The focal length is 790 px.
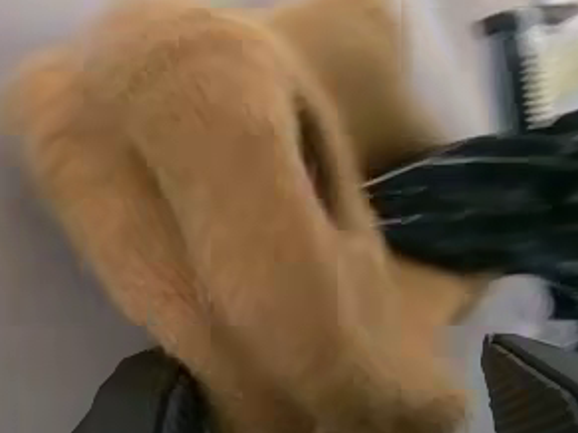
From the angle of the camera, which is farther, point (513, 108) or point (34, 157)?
point (513, 108)

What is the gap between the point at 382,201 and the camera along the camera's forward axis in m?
0.174

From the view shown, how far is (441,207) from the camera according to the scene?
179mm

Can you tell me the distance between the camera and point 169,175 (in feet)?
0.285

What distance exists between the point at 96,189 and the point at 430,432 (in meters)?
0.048

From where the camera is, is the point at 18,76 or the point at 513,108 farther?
the point at 513,108

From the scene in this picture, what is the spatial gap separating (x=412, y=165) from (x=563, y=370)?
10.2 centimetres

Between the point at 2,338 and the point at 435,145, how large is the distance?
0.443ft

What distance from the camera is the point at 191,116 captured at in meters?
0.087

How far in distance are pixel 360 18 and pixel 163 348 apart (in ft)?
0.412

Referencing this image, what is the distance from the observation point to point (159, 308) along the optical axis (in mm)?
85

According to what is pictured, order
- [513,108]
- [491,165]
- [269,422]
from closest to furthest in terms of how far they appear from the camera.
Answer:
[269,422] < [491,165] < [513,108]

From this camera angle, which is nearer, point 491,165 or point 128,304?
point 128,304

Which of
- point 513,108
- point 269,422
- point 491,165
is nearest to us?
point 269,422

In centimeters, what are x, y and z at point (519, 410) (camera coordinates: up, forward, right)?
(-2.2, 8.6, 2.6)

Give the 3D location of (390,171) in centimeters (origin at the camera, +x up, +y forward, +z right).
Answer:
(1.0, 18.7, 2.4)

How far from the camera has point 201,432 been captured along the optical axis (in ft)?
0.279

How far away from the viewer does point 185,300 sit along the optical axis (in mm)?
85

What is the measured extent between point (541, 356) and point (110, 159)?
0.175 ft

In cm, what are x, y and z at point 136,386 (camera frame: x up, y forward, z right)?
(-1.8, 8.1, -1.6)

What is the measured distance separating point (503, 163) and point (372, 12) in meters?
0.048

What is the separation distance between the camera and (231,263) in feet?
0.273

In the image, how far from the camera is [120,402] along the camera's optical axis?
0.262 ft
